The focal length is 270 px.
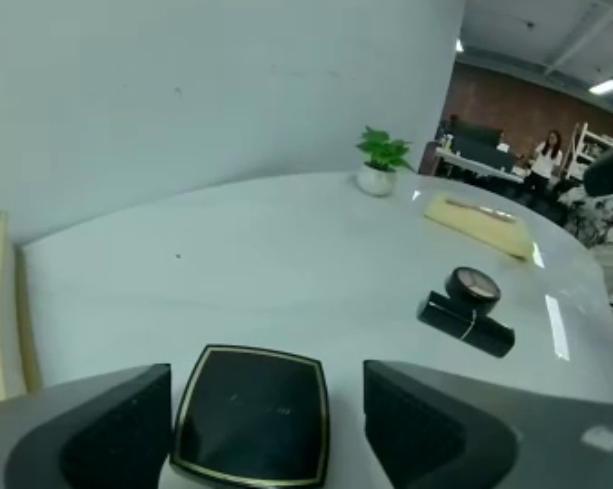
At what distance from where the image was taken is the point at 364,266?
25.9cm

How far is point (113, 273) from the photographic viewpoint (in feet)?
0.604

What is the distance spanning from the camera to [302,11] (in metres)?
0.349

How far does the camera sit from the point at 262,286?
0.209 m

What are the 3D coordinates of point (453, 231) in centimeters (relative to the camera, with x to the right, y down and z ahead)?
(21.1, -1.7, 37.2)

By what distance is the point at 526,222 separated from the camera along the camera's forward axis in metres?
0.485

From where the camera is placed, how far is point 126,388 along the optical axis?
0.062 meters

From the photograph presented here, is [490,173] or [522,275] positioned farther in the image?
[490,173]

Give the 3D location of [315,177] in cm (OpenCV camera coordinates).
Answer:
(1.6, -11.6, 46.2)

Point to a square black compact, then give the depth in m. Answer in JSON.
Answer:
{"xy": [250, 413], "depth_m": 0.109}

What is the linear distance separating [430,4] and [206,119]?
1107mm

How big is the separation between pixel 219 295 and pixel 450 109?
6585 millimetres

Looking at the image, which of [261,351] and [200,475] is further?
[261,351]

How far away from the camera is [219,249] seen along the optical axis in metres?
0.238

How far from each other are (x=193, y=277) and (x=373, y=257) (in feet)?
0.567

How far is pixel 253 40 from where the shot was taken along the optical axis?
30.6 cm

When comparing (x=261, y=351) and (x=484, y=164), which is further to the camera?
(x=484, y=164)

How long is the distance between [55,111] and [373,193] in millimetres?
415
